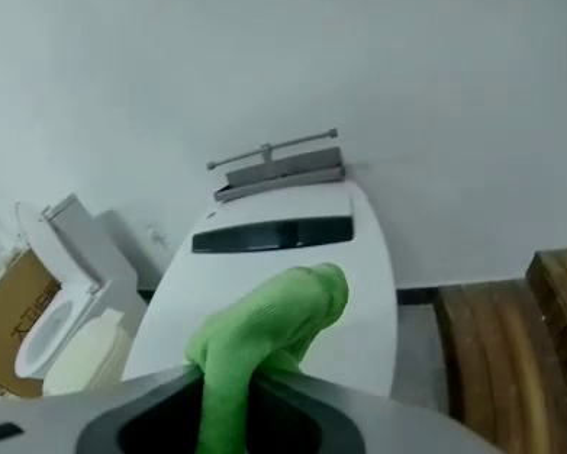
which one closer to camera, the toilet lid seen at (360,260) or the cloth seen at (280,309)? Answer in a sentence. Answer: Of the toilet lid seen at (360,260) and the cloth seen at (280,309), the lower depth value goes to the cloth.
How far apart, point to point, are the cloth seen at (280,309) and the toilet lid seen at (360,260)? Answer in a sentence. Answer: The distance from the cloth seen at (280,309) to the toilet lid seen at (360,260) is 23.1 centimeters.
Is the spot at (389,358) nearer to the camera than the spot at (424,341), or the other way round? Answer in a sentence. Answer: In this photo, of the spot at (424,341) and the spot at (389,358), the one closer to the camera is the spot at (389,358).
Estimate the camera's range to the spot at (245,113). Answer in a sentence. Answer: Relative to the camera, the spot at (245,113) sits at a depth of 45.3 centimeters.
What distance separates the spot at (429,247) from the camera? Answer in a sentence. Answer: Seen from the camera, the spot at (429,247) lies at a depth of 57.9 centimeters.
How far does the camera sit from the spot at (84,196)? Answer in a sentence. Answer: The estimated depth of the spot at (84,196) from the camera is 64.9 centimeters.
What's the camera depth reading for the spot at (84,348)? Answer in a sentence. Answer: Along the camera's viewing axis, the spot at (84,348) is 35.1 centimeters out.
What's the distance to the spot at (226,329) from the camera position? Answer in a sentence. Answer: The depth of the spot at (226,329) is 8.8 centimeters.
